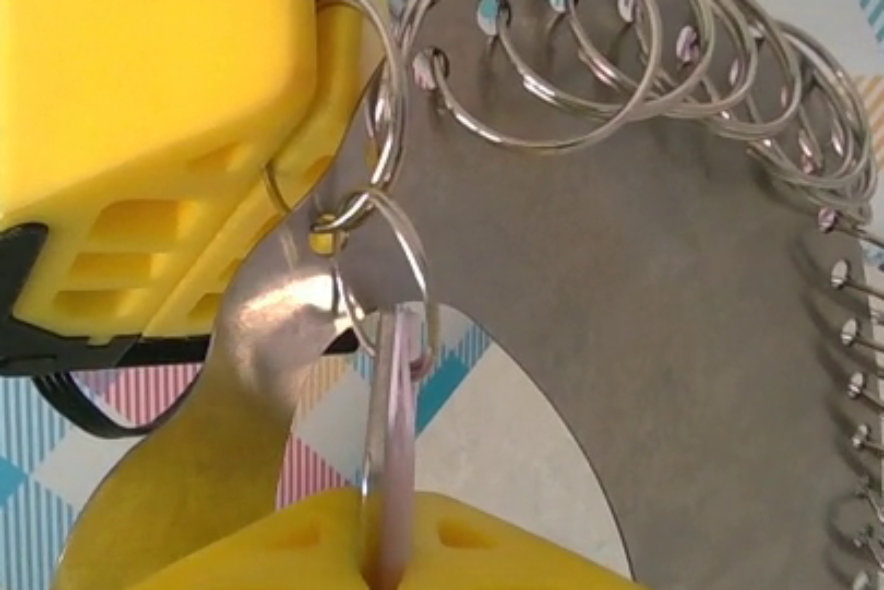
Prompt: Before grasping, in my camera's picture, do I need to go up or down to point straight at the pale pink key at (398,414)?
A: up
B: down
Response: A: up

